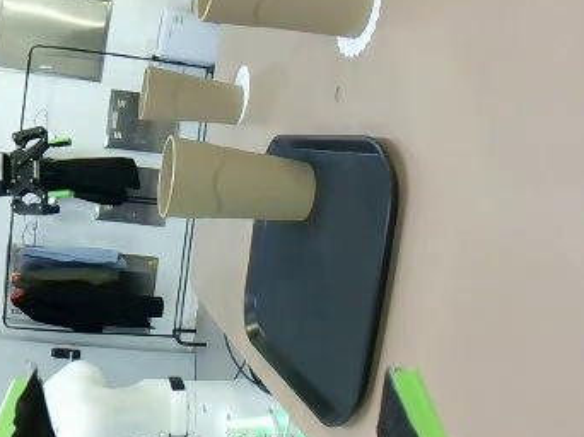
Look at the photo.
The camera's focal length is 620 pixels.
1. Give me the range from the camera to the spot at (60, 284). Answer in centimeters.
The camera is 387.8 centimeters from the spot at (60, 284).
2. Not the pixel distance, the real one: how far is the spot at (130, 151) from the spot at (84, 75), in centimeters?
61.4 centimeters
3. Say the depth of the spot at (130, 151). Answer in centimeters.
414.9 centimeters from the camera.
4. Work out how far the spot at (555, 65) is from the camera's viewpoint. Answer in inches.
The depth is 13.5 inches.
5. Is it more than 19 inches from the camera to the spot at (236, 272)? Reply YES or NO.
YES
